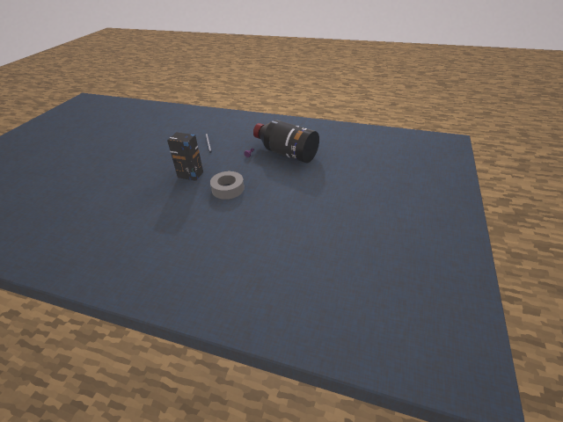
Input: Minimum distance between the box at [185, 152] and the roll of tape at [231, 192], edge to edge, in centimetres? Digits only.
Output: 3.9
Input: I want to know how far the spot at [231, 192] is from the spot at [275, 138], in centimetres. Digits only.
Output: 14.7
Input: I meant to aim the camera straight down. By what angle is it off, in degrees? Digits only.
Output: 49
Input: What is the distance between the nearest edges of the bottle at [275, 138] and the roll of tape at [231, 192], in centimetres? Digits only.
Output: 9.7
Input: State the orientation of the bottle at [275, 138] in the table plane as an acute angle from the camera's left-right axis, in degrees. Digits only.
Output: 35
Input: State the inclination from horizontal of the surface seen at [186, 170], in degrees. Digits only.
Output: 90
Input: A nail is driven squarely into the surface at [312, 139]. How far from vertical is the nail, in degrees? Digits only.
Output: 89
